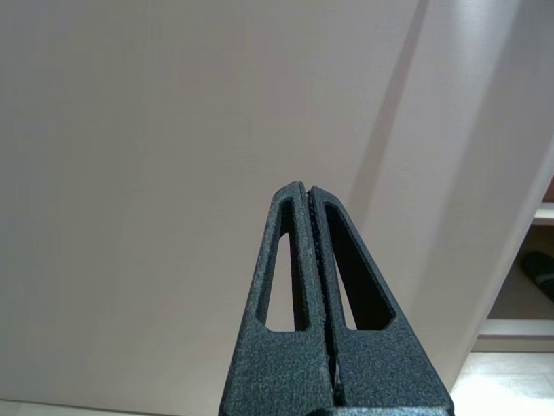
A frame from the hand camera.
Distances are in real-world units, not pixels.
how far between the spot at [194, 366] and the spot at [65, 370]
About 26.4 cm apart.
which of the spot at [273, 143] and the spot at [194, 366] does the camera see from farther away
That would be the spot at [194, 366].
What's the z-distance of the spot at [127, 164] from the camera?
Roughly 58.6 cm.
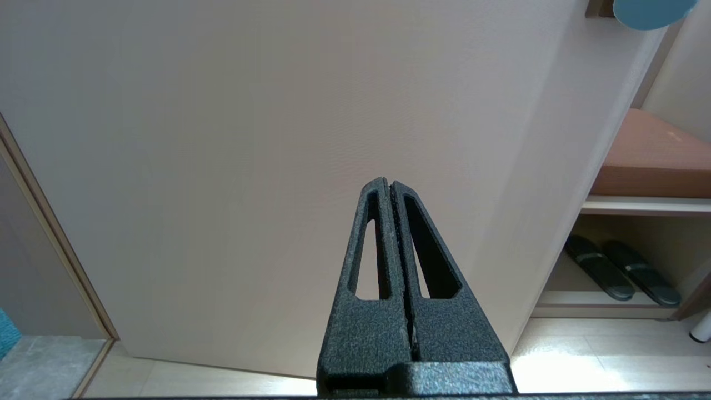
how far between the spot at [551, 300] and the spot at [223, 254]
About 98.0 cm apart.
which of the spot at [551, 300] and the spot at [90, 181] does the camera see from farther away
That would be the spot at [551, 300].
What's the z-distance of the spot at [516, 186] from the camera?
Roughly 58.1 cm.
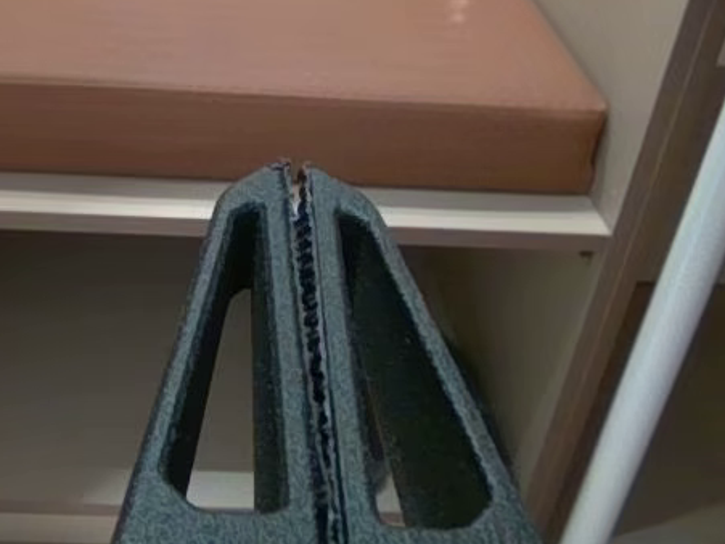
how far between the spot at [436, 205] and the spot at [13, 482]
About 53.2 cm apart.
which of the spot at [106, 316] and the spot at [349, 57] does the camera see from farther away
That would be the spot at [106, 316].
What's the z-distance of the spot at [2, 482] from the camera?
Roughly 106.6 cm.
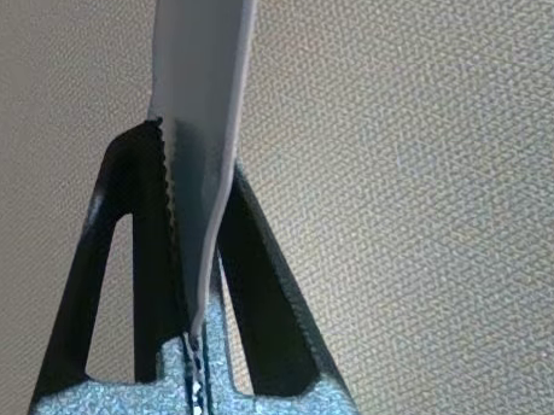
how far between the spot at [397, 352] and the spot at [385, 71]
About 5.4 cm apart.
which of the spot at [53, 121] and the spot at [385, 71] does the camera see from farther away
That would be the spot at [53, 121].
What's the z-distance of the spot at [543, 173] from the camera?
Roughly 14.5 cm.
